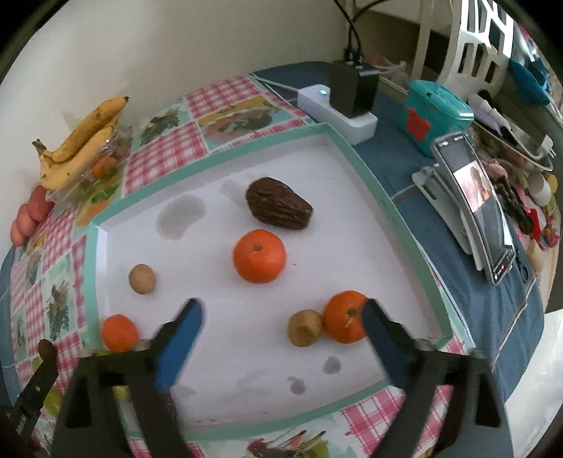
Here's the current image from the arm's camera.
**Question:** Estimate the dark wrinkled avocado at column 278, row 208's real width, not how big it looks in the image.
**Answer:** Around 1.4 in, I'd say.

**Question:** What's the distance from my viewpoint to the white tray at column 383, row 199?
**Answer:** I'd estimate 6.4 in.

**Question:** So how long's the dark wrinkled avocado at column 278, row 208?
**Answer:** About 2.2 in.

**Question:** How far off is the small round brown fruit at column 142, row 278 from whoever took this picture?
**Answer:** 6.0 in or so.

**Question:** How far does the dark wrinkled avocado at column 278, row 208 sit from the orange at column 345, row 316?
**Answer:** I'd say 3.6 in.

